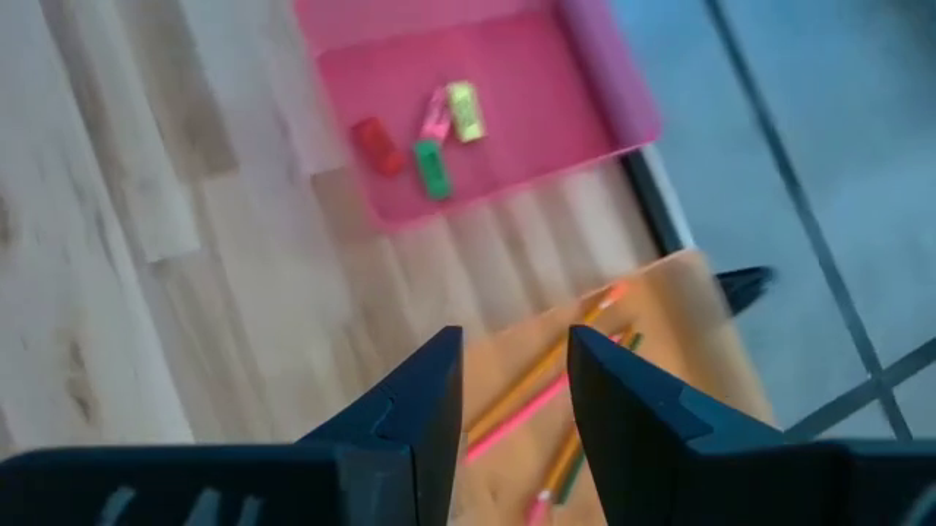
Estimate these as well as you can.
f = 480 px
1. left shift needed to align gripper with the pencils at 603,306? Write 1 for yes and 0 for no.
0
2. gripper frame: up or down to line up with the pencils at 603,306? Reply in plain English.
It's down.
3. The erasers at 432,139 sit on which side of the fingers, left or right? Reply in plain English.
Left, that's it.
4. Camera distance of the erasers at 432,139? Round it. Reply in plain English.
Roughly 0.40 m from the viewpoint.
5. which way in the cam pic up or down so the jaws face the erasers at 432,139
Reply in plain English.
Camera frame says up.
